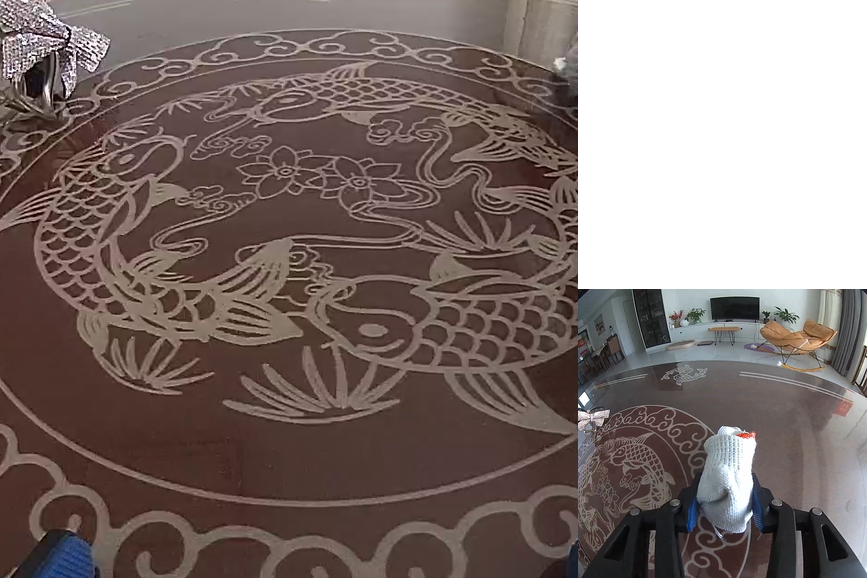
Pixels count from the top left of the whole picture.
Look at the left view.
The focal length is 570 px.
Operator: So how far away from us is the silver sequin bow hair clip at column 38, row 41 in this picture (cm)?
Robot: The silver sequin bow hair clip at column 38, row 41 sits about 22.4 centimeters away.
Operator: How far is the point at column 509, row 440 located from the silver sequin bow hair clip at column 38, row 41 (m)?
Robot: 0.248 meters
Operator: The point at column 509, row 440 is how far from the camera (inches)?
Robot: 4.8 inches or so.
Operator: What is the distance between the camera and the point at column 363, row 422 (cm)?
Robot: The point at column 363, row 422 sits about 12.9 centimeters away.
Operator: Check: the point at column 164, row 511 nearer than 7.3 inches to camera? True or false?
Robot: true
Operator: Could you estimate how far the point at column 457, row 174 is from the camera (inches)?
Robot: Somewhere near 7.9 inches.
